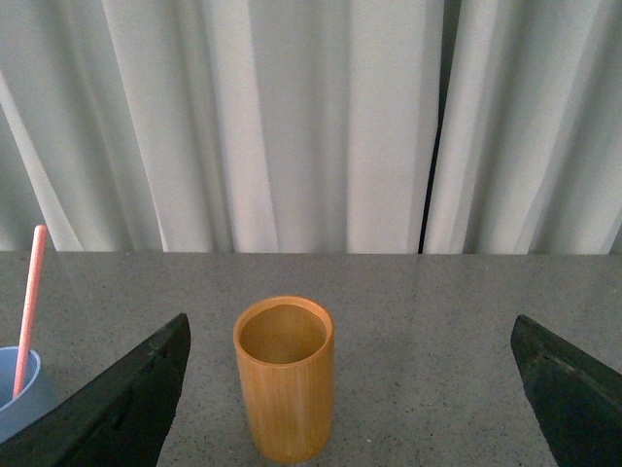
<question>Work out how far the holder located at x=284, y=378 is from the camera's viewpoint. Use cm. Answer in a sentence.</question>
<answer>The holder located at x=284, y=378 lies at roughly 28.1 cm from the camera.</answer>
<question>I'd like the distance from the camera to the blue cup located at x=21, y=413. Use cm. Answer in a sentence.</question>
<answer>The range from the camera to the blue cup located at x=21, y=413 is 29.2 cm.</answer>
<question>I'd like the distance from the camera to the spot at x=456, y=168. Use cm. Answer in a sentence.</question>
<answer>In camera coordinates, the spot at x=456, y=168 has a depth of 57.0 cm.</answer>
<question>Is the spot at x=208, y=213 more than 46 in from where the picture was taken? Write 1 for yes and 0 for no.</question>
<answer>0</answer>
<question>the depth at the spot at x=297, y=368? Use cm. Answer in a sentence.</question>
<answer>Relative to the camera, the spot at x=297, y=368 sits at a depth of 27.9 cm.</answer>
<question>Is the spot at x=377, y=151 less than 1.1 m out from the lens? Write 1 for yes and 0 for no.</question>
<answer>1</answer>
